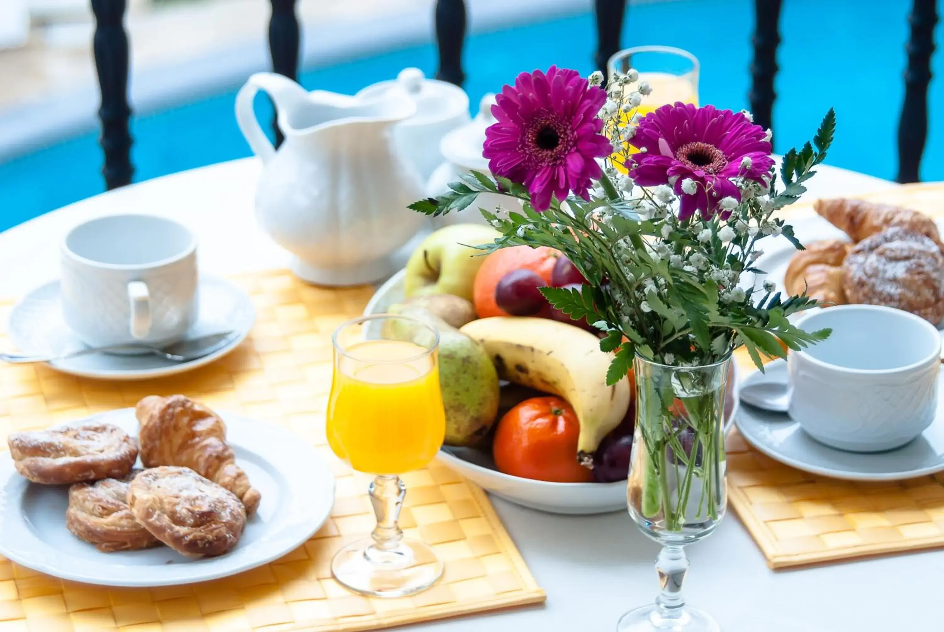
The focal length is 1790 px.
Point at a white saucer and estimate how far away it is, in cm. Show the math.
Position in the image: (59, 338)
Endpoints: (11, 340), (255, 319)
Size in pixels = sqrt((255 - 11)^2 + (340 - 319)^2) = 245 px
Actual size ≈ 17.2 cm
Distance = focal length * actual size / size in pixels = 1790 * 17.2 / 245 = 125.7 cm
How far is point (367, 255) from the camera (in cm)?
133.4
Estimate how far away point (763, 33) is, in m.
1.655
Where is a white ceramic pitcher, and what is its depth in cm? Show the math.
Position in the image: (334, 178)
Endpoints: (279, 75), (376, 279)
Size in pixels = sqrt((376 - 279)^2 + (279 - 75)^2) = 226 px
Actual size ≈ 16.6 cm
Distance = focal length * actual size / size in pixels = 1790 * 16.6 / 226 = 131.5 cm
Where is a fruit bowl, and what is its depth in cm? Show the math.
Position in the image: (525, 486)
Endpoints: (363, 313), (624, 508)
Size in pixels = sqrt((624 - 363)^2 + (508 - 313)^2) = 326 px
Actual size ≈ 19.2 cm
Distance = focal length * actual size / size in pixels = 1790 * 19.2 / 326 = 105.4 cm
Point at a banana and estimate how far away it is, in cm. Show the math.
Position in the image: (556, 369)
Endpoints: (482, 318), (620, 420)
Size in pixels = sqrt((620 - 482)^2 + (420 - 318)^2) = 172 px
Actual size ≈ 10.4 cm
Distance = focal length * actual size / size in pixels = 1790 * 10.4 / 172 = 108.2 cm
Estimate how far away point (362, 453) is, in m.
1.015
